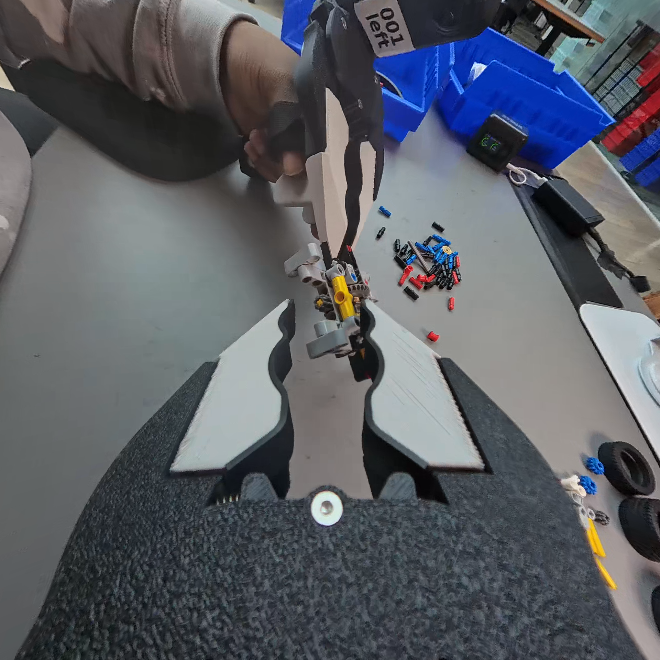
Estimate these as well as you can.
Camera distance of the spot at pixel x=646, y=124? Answer in cm. Number only. 339.4
Camera distance of the spot at pixel x=131, y=615? Answer in cm. Number only. 4.0
Camera distance of the spot at pixel x=101, y=4? Answer in cm. Number only. 20.1
Camera distance of the lone red bush at x=432, y=336? Answer in cm. Number only. 25.2
Camera distance of the assembly at x=336, y=307? Answer in cm. Number only. 14.7
Camera distance of the spot at pixel x=642, y=547? Answer in cm. Number only. 21.4
What depth does the camera see the spot at pixel x=253, y=120 at? Answer in cm. Number only. 22.6
